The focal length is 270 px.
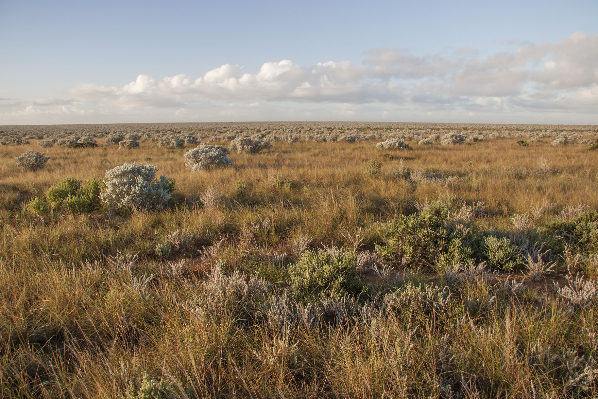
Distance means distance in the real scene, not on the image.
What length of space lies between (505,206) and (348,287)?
15.2 ft

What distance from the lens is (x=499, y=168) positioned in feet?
31.3

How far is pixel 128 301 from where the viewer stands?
7.72ft

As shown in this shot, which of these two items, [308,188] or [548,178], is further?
[548,178]

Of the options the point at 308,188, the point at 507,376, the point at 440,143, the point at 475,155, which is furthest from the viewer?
the point at 440,143

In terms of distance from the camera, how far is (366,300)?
2.46 meters

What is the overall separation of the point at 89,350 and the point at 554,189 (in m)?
8.45

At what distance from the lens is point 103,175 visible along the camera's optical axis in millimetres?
8568

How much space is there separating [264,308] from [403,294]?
46.6 inches

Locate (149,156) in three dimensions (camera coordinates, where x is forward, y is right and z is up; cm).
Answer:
(1398, -767, 220)

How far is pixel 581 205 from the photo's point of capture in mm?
4664

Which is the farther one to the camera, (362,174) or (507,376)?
(362,174)

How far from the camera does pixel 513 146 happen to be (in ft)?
57.5

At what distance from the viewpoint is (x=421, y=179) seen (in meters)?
7.15

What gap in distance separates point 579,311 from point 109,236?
5.33 meters

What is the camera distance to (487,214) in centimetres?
510

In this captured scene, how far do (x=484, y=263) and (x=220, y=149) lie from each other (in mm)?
10126

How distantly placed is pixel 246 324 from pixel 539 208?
5.35m

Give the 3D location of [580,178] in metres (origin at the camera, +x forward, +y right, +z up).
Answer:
(7.37, 7.48, 0.55)

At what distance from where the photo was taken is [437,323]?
7.05ft

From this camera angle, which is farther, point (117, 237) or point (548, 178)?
point (548, 178)

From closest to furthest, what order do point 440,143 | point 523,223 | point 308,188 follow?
point 523,223 < point 308,188 < point 440,143

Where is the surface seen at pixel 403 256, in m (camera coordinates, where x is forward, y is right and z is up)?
(3.28, 1.25, -0.68)
